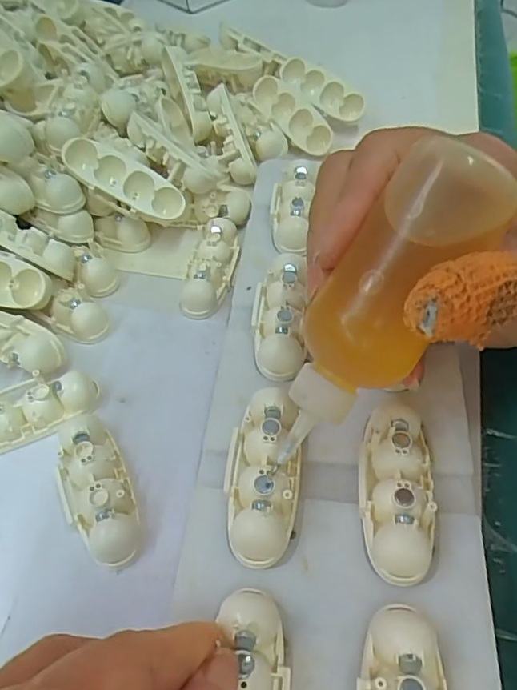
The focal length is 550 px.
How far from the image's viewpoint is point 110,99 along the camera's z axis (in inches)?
11.95

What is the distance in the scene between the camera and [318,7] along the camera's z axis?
0.498 m

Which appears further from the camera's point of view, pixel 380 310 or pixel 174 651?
pixel 380 310

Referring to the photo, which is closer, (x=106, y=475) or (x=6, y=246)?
(x=106, y=475)

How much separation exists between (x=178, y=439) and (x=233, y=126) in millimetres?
192

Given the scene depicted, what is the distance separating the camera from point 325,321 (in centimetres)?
16.4

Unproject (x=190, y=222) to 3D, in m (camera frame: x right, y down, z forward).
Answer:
(-0.038, -0.069, 0.306)

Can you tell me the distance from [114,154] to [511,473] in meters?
0.236

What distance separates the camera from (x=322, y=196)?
183mm

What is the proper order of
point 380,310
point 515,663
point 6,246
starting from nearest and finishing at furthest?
point 380,310 → point 515,663 → point 6,246

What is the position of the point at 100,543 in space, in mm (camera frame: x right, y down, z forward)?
(-56, 70, 193)

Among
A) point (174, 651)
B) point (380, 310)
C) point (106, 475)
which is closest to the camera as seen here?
point (174, 651)

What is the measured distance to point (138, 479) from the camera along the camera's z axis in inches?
8.62

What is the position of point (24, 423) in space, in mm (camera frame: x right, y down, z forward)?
(-99, 33, 230)

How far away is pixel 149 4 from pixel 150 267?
36.2 cm

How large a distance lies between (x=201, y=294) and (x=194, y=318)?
0.013 meters

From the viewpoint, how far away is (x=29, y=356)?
233 millimetres

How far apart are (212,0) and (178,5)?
0.032 metres

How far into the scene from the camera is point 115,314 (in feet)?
0.901

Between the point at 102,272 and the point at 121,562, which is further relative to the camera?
the point at 102,272

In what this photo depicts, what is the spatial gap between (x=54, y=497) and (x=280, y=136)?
0.803ft

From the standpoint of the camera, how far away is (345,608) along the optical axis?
6.69 inches

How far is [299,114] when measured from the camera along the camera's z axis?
1.127 ft
